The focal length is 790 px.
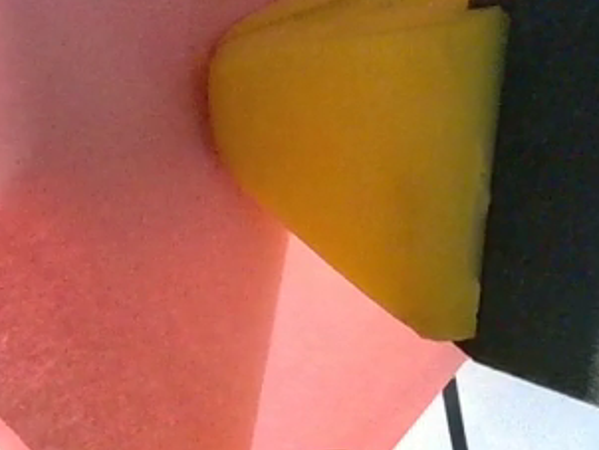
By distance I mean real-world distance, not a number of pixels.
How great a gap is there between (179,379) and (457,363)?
59 mm

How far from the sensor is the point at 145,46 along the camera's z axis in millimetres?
88

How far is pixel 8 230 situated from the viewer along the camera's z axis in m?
0.08

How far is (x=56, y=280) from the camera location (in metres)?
0.09

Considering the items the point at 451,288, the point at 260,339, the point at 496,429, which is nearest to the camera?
the point at 451,288

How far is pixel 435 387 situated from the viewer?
0.14 meters

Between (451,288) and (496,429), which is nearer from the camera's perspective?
(451,288)

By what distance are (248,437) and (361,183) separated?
0.156ft

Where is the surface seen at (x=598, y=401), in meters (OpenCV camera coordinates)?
(0.031, 0.018, 0.079)

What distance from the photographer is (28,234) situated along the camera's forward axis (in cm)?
8.3

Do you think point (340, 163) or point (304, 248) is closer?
point (340, 163)

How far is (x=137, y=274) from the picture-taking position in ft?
0.30

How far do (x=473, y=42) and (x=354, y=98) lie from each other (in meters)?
0.01

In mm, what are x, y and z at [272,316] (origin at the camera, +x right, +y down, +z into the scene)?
(-4, 12, 108)

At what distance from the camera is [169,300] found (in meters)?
0.10

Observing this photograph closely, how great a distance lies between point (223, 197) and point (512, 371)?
41 mm

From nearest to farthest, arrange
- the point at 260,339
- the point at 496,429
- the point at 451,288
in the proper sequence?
the point at 451,288 → the point at 260,339 → the point at 496,429

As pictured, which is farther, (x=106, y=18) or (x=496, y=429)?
(x=496, y=429)

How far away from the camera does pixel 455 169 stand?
0.228 ft

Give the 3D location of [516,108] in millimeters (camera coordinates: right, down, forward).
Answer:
(18, -10, 66)

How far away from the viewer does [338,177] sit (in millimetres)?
80

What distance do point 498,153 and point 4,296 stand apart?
2.04 inches

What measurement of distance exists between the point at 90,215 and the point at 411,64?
0.04 meters
